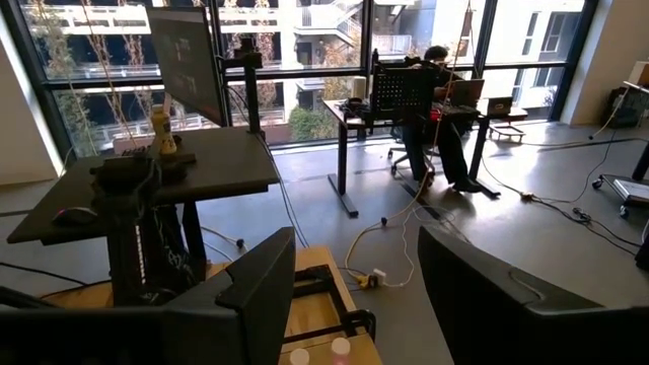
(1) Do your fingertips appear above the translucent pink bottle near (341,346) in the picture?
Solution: Yes.
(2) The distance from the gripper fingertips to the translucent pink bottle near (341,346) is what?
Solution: Around 421 millimetres, I'd say.
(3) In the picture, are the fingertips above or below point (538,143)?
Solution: The fingertips appear below point (538,143) in the picture.
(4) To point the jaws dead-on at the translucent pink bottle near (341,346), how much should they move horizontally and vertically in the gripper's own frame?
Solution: Move the gripper 3 millimetres right and 329 millimetres down.
